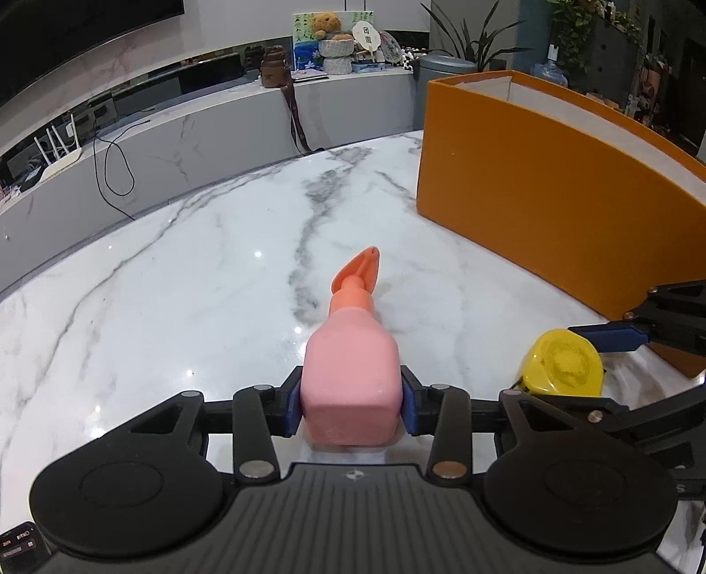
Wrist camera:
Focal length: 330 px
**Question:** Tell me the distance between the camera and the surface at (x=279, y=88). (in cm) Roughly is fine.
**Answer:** 103cm

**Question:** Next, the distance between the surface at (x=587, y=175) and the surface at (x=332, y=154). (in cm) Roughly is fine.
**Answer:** 28cm

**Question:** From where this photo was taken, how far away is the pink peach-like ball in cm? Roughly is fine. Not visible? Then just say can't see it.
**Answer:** can't see it

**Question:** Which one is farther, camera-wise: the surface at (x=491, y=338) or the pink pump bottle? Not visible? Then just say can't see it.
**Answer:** the surface at (x=491, y=338)

